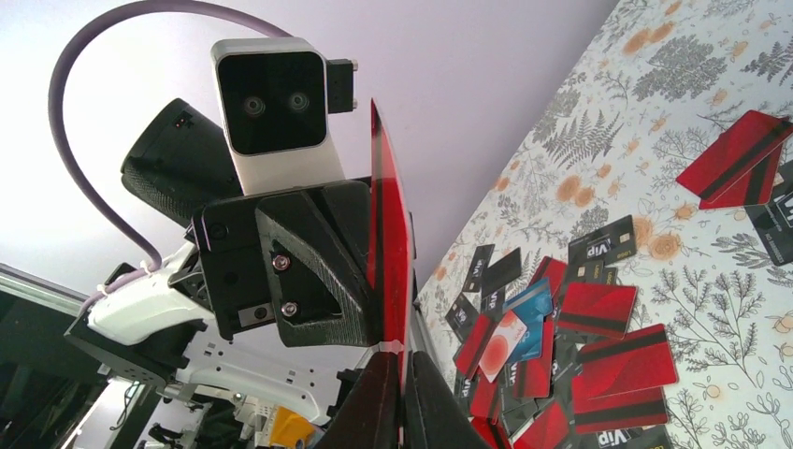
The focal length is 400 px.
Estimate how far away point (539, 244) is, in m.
0.555
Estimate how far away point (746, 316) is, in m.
0.299
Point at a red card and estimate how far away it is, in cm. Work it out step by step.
Position in the image: (628, 364)
Edge pixels: (580, 375), (671, 352)
Apparent span = sqrt((671 - 580)^2 + (375 - 352)^2) = 94 px
Actual span ≈ 8.7 cm
Depth = focal length * actual span / apparent span = 400 * 8.7 / 94 = 37.0 cm
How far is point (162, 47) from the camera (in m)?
0.613
